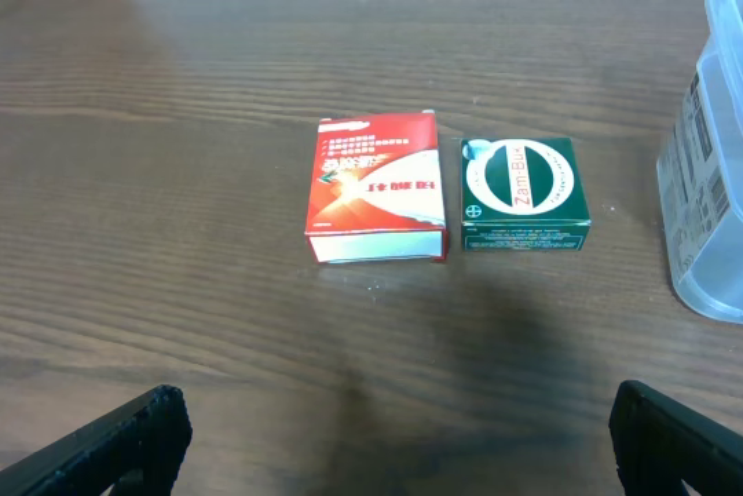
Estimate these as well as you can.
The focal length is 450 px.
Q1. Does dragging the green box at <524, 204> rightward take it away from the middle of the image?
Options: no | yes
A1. yes

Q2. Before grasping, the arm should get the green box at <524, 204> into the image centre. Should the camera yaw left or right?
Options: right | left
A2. right

